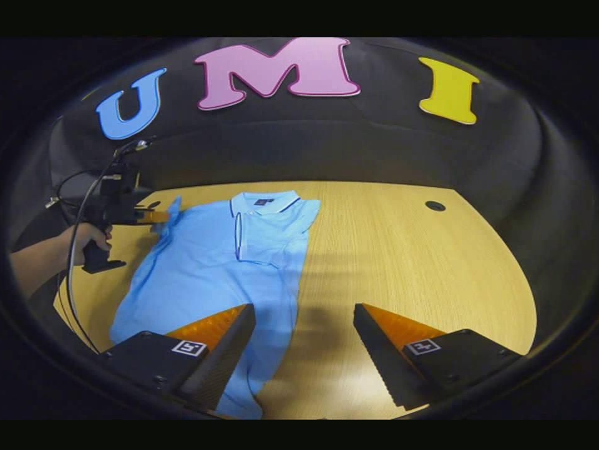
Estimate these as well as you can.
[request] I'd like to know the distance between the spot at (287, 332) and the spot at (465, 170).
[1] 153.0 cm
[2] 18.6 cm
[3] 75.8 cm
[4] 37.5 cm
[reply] 3
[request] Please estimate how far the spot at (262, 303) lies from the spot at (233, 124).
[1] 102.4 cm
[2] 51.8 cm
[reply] 2
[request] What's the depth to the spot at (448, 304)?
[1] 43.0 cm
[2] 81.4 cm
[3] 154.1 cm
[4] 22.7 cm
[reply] 4
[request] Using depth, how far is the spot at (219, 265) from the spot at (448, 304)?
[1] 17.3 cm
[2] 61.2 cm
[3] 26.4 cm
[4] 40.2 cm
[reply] 4
